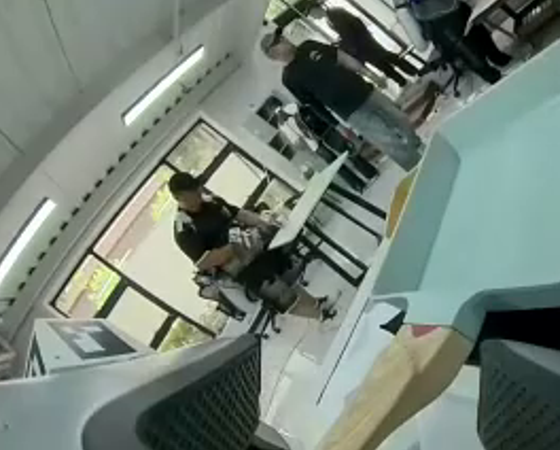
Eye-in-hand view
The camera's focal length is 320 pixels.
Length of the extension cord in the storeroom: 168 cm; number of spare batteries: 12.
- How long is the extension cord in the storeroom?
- 168 cm
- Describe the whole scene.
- The photo is a tilted view of a bright indoor workspace with large windows and several people in dark clothing. One person is sitting on a chair by a table, while others are further back in the room. Parts of a gripper show along the bottom edge, near a pale blue-green surface.
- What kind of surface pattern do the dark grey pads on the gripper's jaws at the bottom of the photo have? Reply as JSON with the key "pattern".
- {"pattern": "grid of small dimples"}
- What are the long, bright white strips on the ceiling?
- They are ceiling lights.
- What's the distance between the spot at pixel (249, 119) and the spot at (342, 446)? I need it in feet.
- approximately 16.4 ft
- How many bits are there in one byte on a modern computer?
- Eight bits
